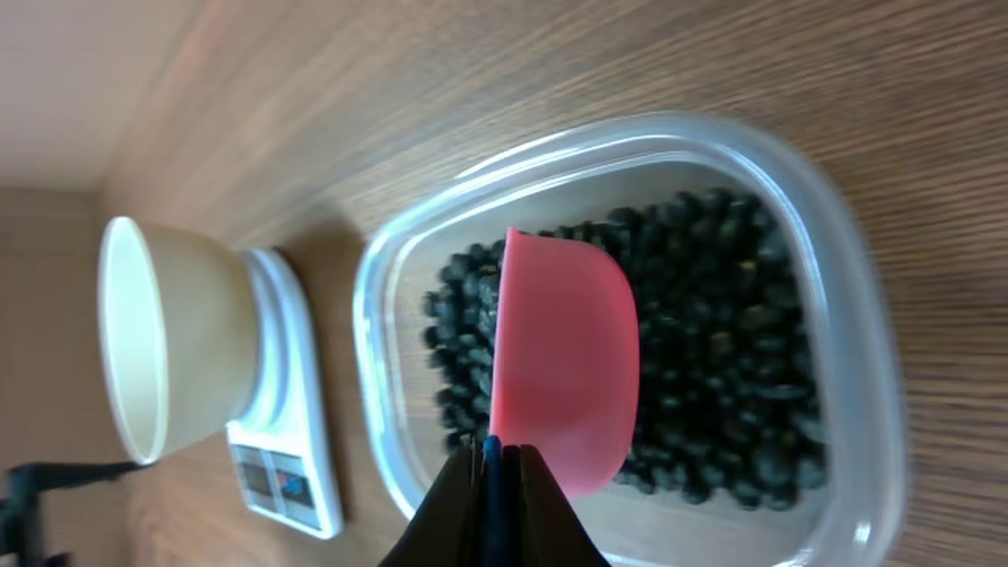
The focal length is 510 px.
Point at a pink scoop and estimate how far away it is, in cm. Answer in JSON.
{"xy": [564, 355], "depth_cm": 12.2}
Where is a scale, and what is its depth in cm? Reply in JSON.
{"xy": [277, 443], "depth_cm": 38.1}
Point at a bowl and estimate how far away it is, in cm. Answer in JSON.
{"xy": [621, 163], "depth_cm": 12.5}
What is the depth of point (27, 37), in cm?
50.2
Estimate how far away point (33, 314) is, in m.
0.881
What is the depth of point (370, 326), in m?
0.194
